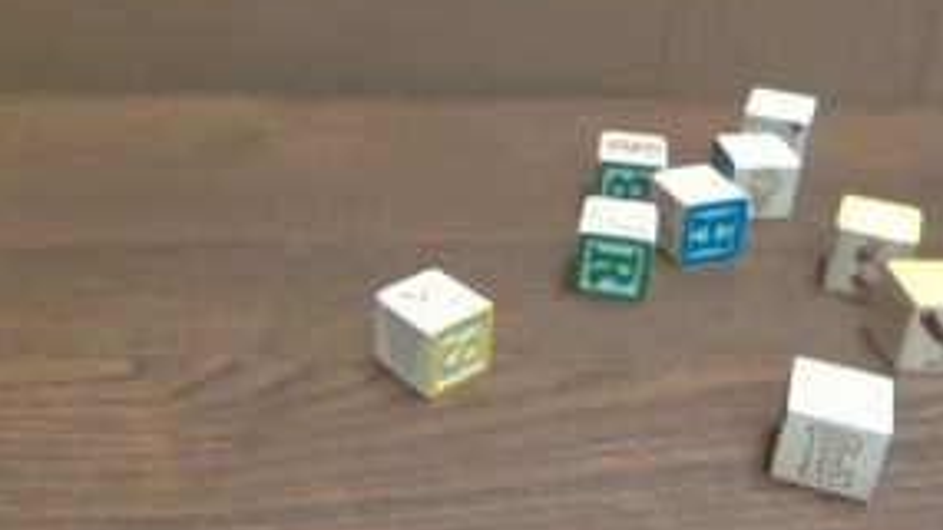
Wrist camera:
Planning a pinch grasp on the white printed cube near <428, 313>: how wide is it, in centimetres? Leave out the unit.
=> 4.6
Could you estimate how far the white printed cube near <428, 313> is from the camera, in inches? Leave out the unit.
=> 15.0
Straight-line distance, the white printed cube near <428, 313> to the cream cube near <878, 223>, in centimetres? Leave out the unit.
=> 19.6
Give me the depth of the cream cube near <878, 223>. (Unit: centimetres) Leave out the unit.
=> 43.2
